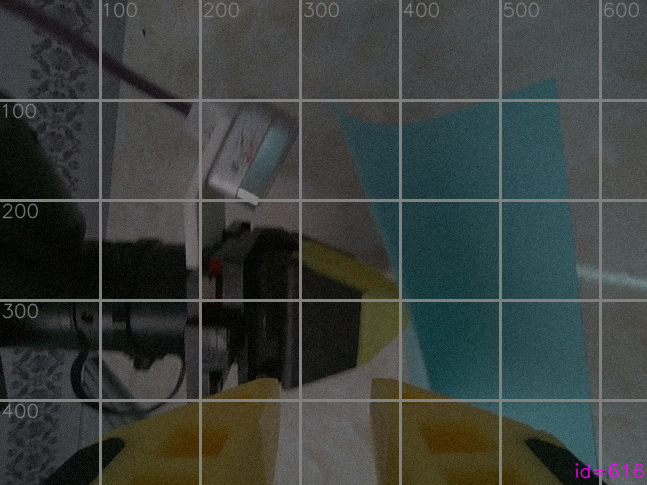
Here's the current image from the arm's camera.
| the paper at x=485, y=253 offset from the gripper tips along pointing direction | 126 millimetres |
